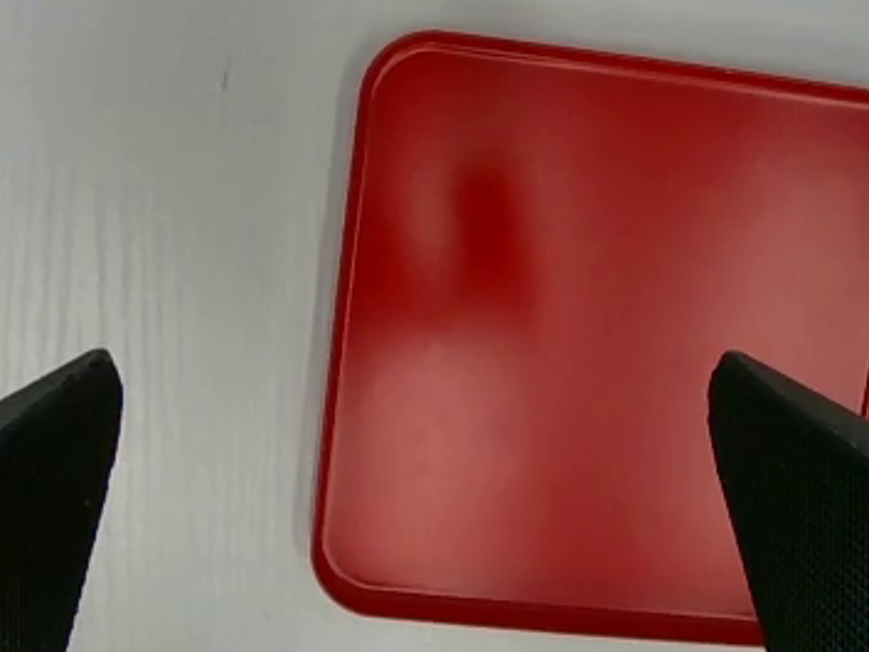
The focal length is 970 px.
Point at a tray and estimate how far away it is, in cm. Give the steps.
Pixel: (577, 225)
Endpoints: (588, 631), (660, 62)
Size in pixels = √((660 - 588)² + (631 - 62)²) = 574 px
Real size ≈ 18.8 cm
Distance from the camera = focal length × real size / size in pixels = 970 × 18.8 / 574 = 31.8 cm
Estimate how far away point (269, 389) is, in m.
0.31
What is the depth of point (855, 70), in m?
0.31
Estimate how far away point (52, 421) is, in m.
0.12
